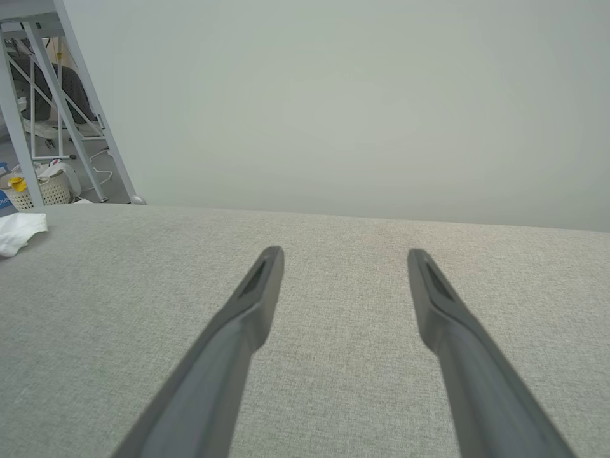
Prompt: Say how much deeper the surface at (96, 215) sits than the surface at (23, 287). [meters] Roughly is fine. Digits only.
Response: 0.14

Prompt: From the surface at (347, 296), how far is the surface at (23, 287)? [meters] Roughly is fine. Digits only.
Response: 0.34

Prompt: The surface at (359, 421) — depth? [meters] Roughly is fine. Digits only.
Response: 0.20

Prompt: I'd like to know which is nearer the camera: the surface at (114, 345) or the surface at (231, 257).
Response: surface at (114, 345)

Prompt: Is the surface at (98, 324) less than 0.48 meters away from where the picture was taken?
Response: Yes

Prompt: what is distance between the surface at (98, 324) and the surface at (96, 215)
[meters] Roughly is fine. Digits only.
Response: 0.25

